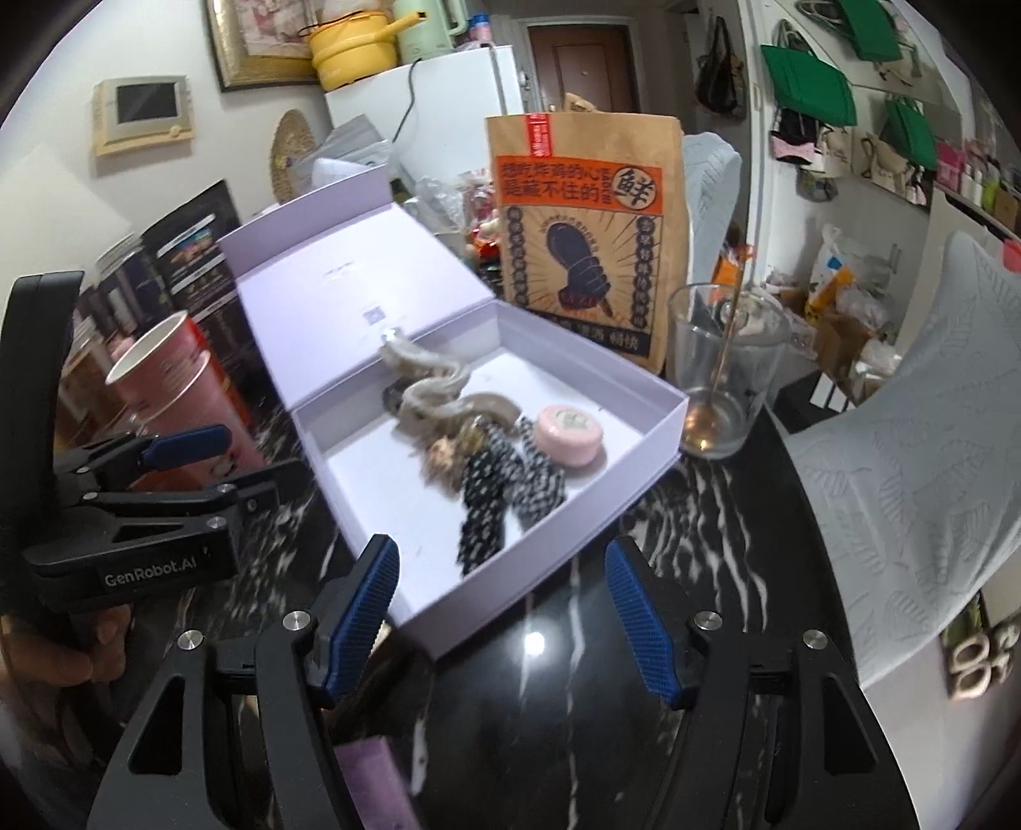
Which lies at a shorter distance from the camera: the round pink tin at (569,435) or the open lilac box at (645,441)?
open lilac box
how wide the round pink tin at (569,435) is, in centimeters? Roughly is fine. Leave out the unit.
5
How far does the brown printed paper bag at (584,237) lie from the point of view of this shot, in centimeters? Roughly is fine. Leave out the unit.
28
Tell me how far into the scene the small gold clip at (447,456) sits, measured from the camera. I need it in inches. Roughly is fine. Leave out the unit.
11
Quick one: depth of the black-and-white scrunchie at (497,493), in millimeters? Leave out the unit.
254
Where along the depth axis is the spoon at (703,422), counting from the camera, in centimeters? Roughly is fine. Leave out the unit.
25
